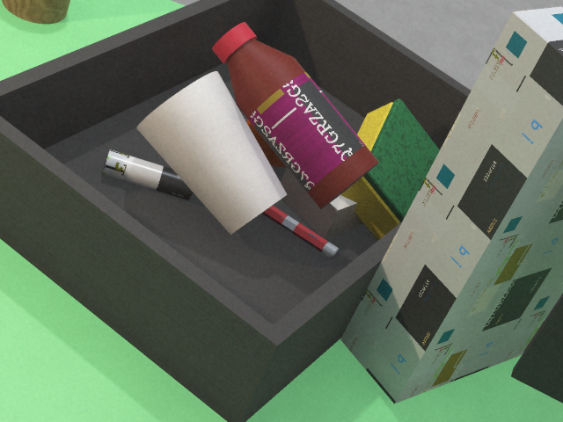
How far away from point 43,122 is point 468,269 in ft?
1.040

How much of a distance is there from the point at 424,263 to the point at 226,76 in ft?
1.103

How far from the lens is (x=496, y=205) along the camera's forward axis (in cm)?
72.3

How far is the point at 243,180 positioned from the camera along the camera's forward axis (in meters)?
0.850

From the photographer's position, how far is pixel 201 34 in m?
0.993

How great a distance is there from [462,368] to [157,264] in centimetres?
23.6

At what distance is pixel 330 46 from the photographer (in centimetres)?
106.3

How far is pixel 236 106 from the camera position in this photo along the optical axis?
86.9 centimetres

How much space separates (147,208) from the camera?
88.1 cm

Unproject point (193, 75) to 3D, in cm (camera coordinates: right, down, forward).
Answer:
(-7.2, -11.1, 102.5)

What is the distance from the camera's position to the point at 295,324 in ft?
2.400

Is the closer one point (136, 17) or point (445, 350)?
point (445, 350)

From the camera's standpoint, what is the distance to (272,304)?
84.9cm

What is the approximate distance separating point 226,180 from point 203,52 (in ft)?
0.656

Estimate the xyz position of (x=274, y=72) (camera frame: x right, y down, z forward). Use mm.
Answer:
(-5, -94, 849)

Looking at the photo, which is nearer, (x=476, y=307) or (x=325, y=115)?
(x=476, y=307)

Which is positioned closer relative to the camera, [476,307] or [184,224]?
[476,307]

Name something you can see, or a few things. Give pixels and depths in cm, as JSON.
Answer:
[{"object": "battery", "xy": [145, 174], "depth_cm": 88.7}, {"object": "sponge", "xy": [394, 169], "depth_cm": 92.7}]
